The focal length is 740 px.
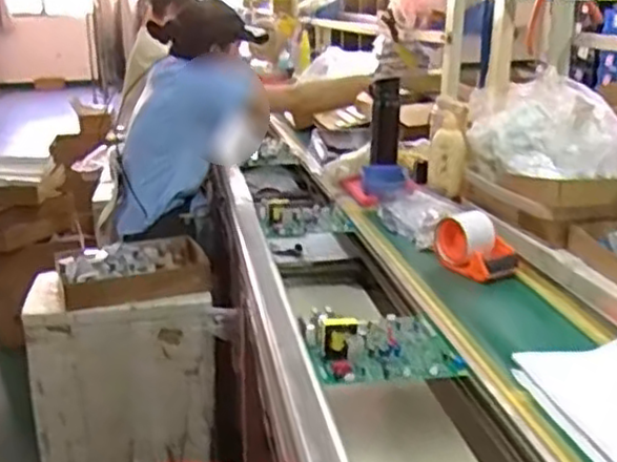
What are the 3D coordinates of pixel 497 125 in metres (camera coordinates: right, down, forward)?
(0.343, -0.192, 1.390)

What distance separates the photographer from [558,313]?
1.061 metres

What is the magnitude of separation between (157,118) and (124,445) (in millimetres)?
906

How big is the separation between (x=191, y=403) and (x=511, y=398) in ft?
3.682

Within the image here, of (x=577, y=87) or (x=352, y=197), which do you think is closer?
(x=577, y=87)

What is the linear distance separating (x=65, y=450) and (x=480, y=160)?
3.929 feet

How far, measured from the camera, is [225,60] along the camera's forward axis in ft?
6.889

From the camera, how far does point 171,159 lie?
81.82 inches

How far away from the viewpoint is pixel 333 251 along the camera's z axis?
1655 mm

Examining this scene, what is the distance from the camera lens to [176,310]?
1.731 metres

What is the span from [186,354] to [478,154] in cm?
82.2

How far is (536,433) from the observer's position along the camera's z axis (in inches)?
29.77

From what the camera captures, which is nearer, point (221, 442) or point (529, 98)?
point (529, 98)

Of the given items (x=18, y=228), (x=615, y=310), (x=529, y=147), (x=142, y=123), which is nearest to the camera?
(x=615, y=310)

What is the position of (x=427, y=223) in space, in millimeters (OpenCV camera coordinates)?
(210, -13, 1339)

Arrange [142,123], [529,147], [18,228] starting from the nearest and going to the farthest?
[529,147] → [142,123] → [18,228]

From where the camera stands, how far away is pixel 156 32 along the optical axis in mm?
2066

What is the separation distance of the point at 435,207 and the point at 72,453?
1.089 meters

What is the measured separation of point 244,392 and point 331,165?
0.565 m

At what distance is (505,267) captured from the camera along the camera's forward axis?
117.3cm

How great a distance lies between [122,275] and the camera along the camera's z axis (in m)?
1.757

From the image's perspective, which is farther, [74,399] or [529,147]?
[74,399]

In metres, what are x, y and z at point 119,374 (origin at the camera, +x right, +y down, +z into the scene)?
(-0.454, 0.344, 1.738)
